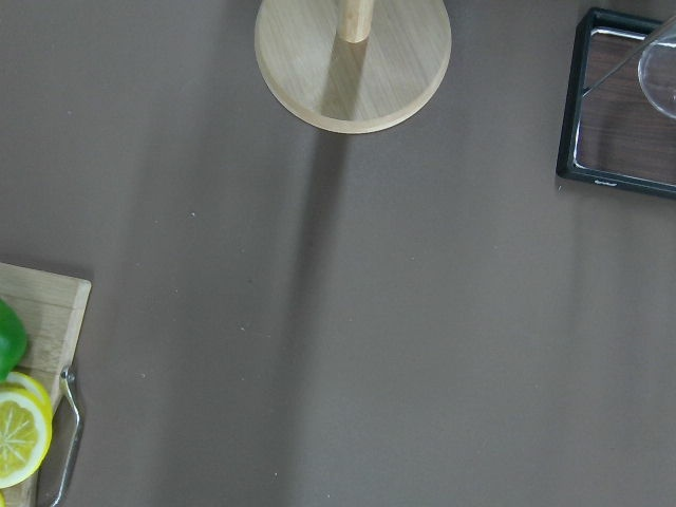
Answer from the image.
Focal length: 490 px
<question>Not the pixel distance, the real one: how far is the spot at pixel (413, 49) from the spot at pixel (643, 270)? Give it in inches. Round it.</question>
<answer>9 inches.</answer>
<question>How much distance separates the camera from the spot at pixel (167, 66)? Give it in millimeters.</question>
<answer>369 millimeters.</answer>
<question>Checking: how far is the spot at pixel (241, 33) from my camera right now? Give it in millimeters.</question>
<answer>373 millimeters.</answer>
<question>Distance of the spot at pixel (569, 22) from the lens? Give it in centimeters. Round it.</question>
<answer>38 centimeters.</answer>
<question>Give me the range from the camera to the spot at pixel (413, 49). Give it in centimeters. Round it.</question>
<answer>36 centimeters.</answer>
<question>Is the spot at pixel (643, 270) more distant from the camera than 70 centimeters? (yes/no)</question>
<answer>No.</answer>
